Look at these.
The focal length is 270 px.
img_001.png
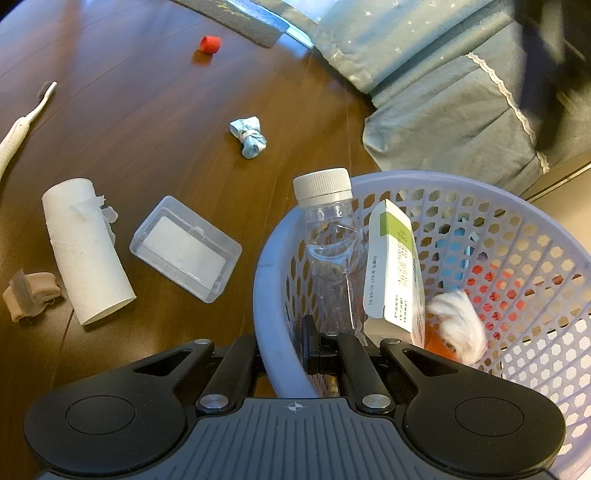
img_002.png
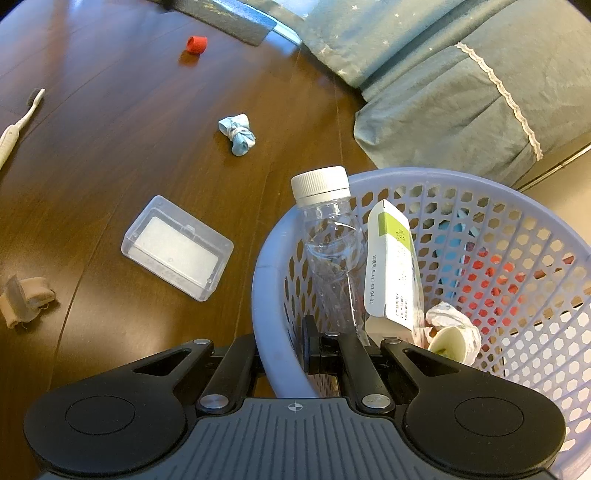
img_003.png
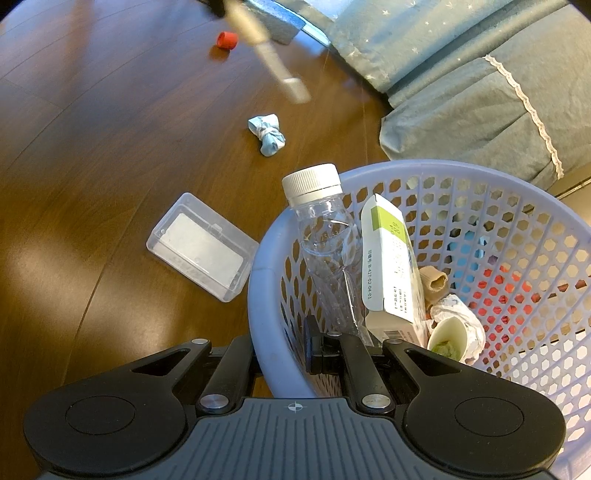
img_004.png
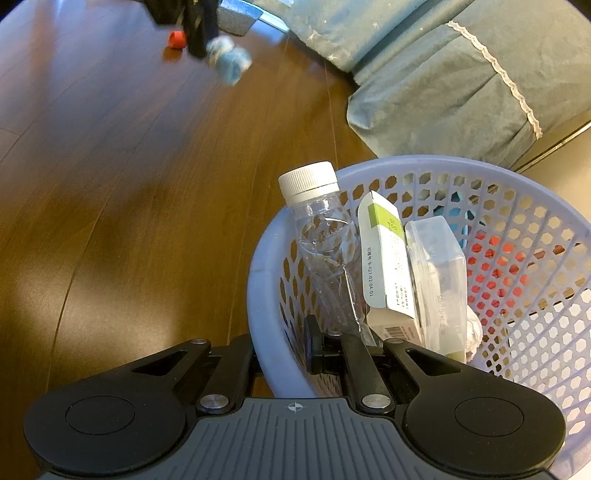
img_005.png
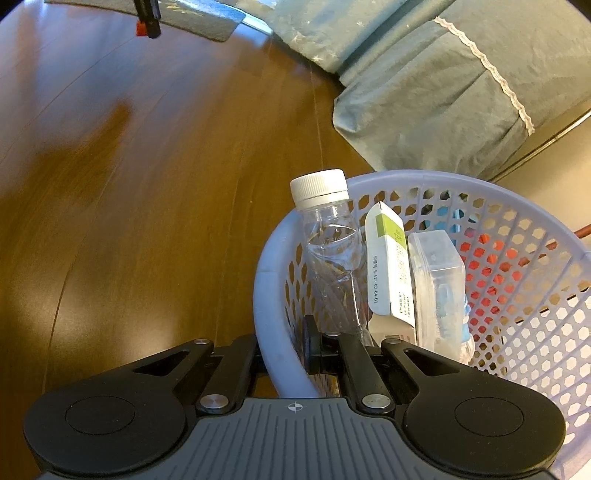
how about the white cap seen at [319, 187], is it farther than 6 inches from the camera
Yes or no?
No.
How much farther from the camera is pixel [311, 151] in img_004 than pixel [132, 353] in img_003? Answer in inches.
9 inches.
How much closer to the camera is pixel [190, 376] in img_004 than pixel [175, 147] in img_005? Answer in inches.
8 inches.
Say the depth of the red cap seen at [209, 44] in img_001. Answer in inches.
14 inches.
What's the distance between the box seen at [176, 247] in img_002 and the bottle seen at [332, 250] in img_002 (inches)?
6 inches.
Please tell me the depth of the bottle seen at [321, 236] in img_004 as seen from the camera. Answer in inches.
5 inches.
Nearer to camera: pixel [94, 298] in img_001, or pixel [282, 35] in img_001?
Pixel [94, 298] in img_001.
